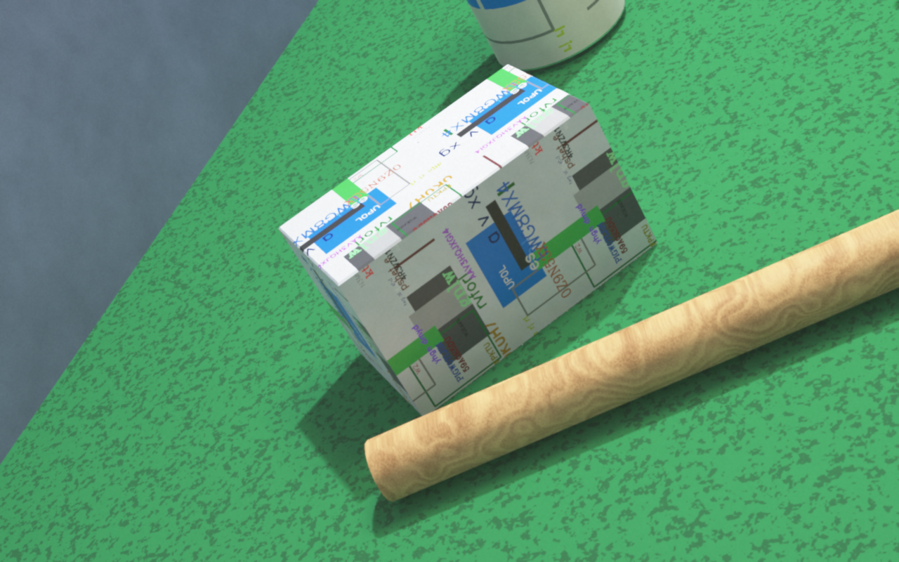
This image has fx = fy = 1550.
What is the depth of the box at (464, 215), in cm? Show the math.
True size: about 9.8 cm
Endpoints: (408, 135), (544, 326)
Size in pixels = sqrt((544 - 408)^2 + (326 - 135)^2) = 234 px
Depth = focal length * true size / size in pixels = 1550 * 9.8 / 234 = 64.9 cm
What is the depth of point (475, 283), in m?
0.604
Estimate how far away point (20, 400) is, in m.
0.762
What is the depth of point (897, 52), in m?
0.663
